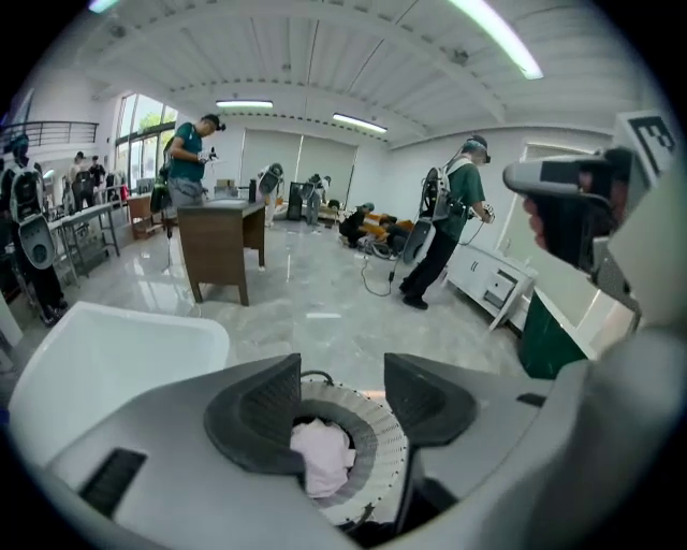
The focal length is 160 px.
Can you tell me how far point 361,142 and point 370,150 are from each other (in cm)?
41.2

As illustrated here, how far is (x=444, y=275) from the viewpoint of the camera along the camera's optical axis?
2.792 meters

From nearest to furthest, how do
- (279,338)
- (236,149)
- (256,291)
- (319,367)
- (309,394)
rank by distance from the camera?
(309,394)
(319,367)
(279,338)
(256,291)
(236,149)

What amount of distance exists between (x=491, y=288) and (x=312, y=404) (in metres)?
2.282

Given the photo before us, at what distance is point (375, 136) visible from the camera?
4.059m

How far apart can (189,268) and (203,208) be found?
466 mm

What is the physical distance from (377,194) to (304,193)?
2565 millimetres

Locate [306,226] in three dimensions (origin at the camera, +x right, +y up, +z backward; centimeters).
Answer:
(-90.3, 128.1, -409.6)

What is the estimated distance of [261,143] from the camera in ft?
12.228

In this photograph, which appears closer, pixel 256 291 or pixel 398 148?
pixel 256 291

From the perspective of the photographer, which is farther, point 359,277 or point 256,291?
point 359,277

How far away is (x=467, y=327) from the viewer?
149.6 centimetres

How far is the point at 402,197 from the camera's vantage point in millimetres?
4113

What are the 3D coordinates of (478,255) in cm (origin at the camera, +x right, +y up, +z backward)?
(181.9, 26.4, -176.9)

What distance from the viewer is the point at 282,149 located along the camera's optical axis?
3.983 metres

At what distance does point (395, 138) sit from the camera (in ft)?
12.260

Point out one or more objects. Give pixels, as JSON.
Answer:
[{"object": "cloth", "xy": [322, 457]}]

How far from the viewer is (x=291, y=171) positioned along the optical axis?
4.383 metres
